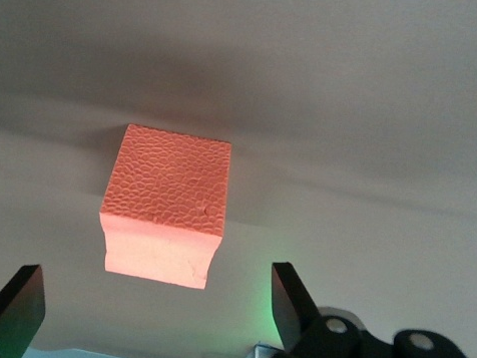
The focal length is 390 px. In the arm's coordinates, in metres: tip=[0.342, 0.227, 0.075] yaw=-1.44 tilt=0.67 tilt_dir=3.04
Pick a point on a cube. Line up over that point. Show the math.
Cube: pixel (165, 202)
Going straight down, the gripper lands at: (175, 190)
Offset right in the picture ≈ -0.004 m
Offset up in the picture ≈ -0.003 m
Picture right, in the arm's axes = (cos(yaw), sin(yaw)) = (cos(-1.44), sin(-1.44)) = (0.130, -0.991)
Picture up, in the arm's axes = (-sin(yaw), cos(yaw)) = (0.991, 0.130)
Move = offset right × picture right + offset up × picture up = -0.004 × (0.130, -0.991) + (-0.003) × (0.991, 0.130) = (-0.003, 0.004) m
Target = tip + move = (0.342, 0.227) + (-0.003, 0.004) = (0.339, 0.231) m
Length of the move = √((-0.003)² + 0.004²) = 0.005 m
Already lined up (within 0.02 m)? 0.005 < 0.02, so yes
